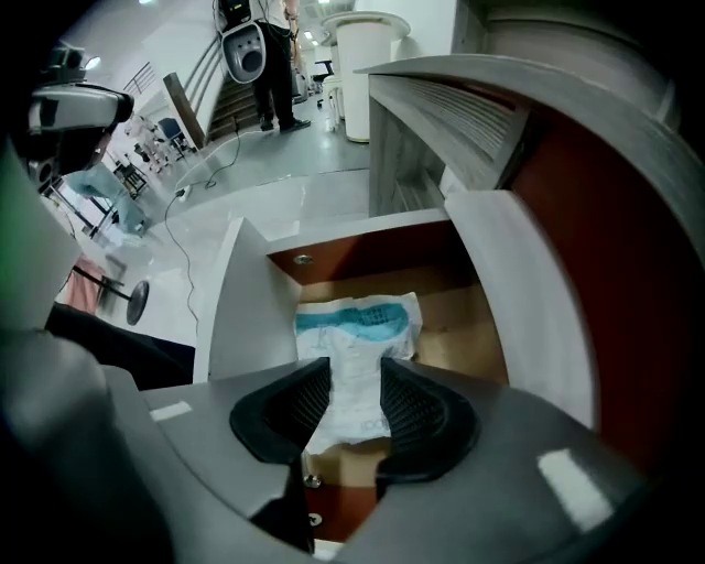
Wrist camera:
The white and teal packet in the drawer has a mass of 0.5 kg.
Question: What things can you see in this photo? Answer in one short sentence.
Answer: I can see a black-tipped gripper, a drawer holding a white and teal packet, a person in dark trousers, a staircase and a cable on the floor.

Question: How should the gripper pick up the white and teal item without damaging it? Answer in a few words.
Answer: Pinch it gently, then lift.

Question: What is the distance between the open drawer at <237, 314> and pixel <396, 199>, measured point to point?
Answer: 87.2 centimeters

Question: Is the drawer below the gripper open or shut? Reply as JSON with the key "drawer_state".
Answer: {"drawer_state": "open"}

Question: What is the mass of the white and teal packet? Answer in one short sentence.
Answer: The packet has a mass of 0.5 kg.

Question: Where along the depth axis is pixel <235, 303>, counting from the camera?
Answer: 7.7 centimeters

